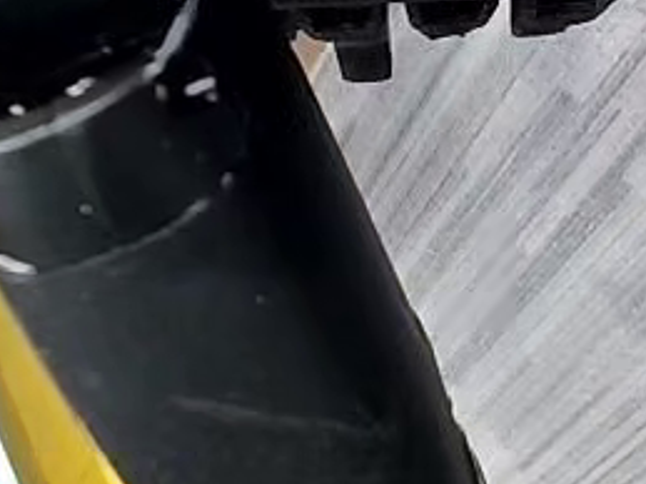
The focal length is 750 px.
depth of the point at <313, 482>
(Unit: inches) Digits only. 2.6
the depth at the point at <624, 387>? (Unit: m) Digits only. 0.749
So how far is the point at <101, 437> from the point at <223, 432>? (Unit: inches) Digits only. 0.4
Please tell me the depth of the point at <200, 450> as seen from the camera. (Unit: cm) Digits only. 6.3
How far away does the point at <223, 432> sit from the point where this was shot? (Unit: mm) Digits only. 63
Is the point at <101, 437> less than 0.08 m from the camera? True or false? true
